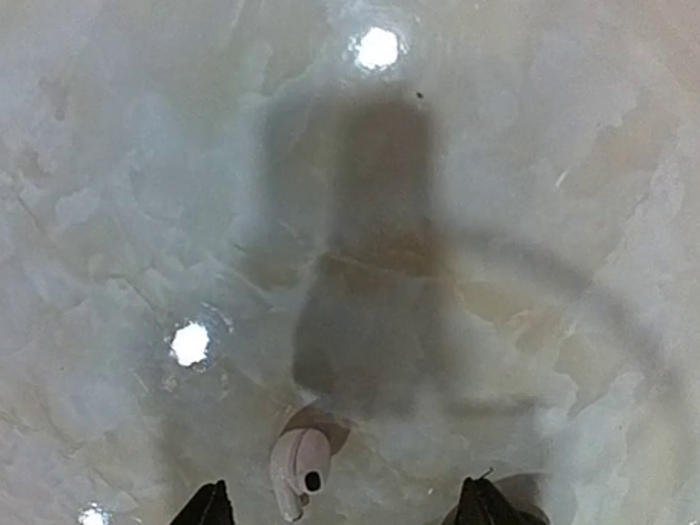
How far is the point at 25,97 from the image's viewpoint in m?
0.11

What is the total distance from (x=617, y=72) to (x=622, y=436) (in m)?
0.10

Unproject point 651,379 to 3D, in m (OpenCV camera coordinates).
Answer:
(0.082, 0.032, 0.124)

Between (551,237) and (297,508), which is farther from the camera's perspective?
(297,508)

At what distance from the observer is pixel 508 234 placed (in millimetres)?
114

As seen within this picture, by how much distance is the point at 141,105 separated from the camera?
0.351 ft

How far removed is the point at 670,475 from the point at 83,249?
7.06 inches

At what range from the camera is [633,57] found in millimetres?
102

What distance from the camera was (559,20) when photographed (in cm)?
10.0

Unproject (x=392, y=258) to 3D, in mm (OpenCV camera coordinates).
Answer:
(9, -1, 116)

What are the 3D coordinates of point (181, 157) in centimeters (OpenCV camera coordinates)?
(-3.7, -2.3, 11.0)

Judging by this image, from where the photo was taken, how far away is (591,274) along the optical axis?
0.12 m

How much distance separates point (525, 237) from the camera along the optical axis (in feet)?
0.37

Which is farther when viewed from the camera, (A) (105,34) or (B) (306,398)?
(B) (306,398)

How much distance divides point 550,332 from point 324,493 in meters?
0.07

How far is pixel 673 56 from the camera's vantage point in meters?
0.10

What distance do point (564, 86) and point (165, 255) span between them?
98 mm

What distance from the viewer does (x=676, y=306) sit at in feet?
0.39

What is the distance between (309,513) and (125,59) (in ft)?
0.42
